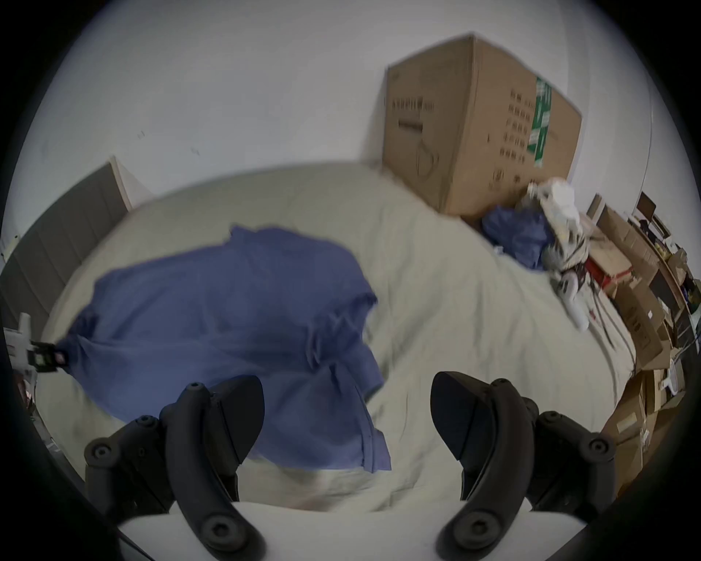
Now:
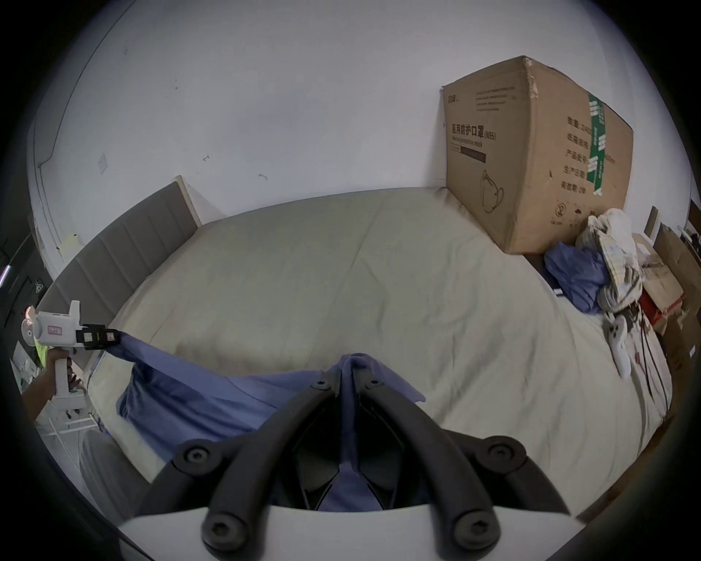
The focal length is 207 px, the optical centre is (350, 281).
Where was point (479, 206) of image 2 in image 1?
[414, 175]
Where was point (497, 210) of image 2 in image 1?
[432, 176]
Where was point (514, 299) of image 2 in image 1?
[452, 254]
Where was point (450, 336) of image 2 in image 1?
[385, 288]
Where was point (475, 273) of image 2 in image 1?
[409, 231]
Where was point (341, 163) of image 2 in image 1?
[276, 136]
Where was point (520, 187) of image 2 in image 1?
[456, 151]
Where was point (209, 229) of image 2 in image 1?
[138, 211]
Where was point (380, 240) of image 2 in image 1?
[309, 205]
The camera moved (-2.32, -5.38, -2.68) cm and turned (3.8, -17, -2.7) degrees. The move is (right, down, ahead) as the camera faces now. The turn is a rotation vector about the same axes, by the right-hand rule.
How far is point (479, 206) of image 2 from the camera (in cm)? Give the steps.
Match in image 1: (414, 175)
Lens distortion: too large to triangulate
Depth ≈ 56.5 cm
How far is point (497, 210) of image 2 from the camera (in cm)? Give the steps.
Match in image 1: (432, 176)
Lens distortion: too large to triangulate
Depth ≈ 46.4 cm
